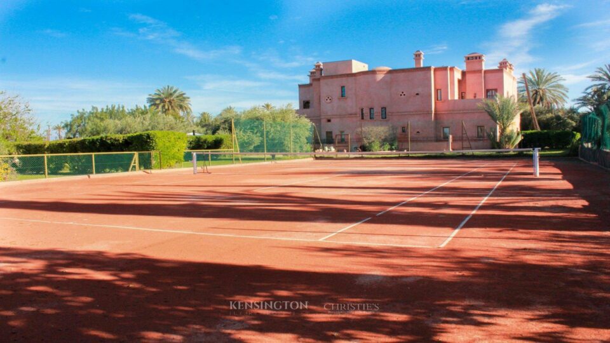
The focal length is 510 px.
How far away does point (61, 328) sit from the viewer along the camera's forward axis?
5.03 m

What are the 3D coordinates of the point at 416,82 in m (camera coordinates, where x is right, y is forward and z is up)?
(13.19, 60.56, 10.49)

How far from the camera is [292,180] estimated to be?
2319 cm

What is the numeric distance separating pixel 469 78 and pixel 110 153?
48874mm

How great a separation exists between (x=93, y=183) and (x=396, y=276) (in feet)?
69.8

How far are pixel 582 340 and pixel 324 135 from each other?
206 ft

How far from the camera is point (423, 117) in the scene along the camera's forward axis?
199 ft

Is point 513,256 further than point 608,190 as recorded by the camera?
No

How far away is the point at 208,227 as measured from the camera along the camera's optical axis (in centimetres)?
1085

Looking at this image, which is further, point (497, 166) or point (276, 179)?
point (497, 166)

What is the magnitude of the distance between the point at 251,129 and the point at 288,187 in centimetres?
2657

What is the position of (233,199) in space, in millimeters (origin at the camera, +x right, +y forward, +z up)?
(-2221, 15906, -879)

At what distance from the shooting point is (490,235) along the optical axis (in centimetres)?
927

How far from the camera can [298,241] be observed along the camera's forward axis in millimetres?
9070

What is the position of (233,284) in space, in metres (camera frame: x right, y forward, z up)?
(-0.90, 6.45, -1.43)

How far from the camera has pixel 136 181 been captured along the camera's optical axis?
2570cm

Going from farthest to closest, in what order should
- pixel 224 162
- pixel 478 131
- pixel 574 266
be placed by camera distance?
pixel 478 131 > pixel 224 162 > pixel 574 266

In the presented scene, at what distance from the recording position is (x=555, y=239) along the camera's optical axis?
8773 mm

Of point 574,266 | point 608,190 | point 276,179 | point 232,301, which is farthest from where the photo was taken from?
point 276,179

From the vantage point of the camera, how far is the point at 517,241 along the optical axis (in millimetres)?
8703

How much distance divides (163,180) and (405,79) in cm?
4221

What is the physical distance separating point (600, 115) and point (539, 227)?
22289mm
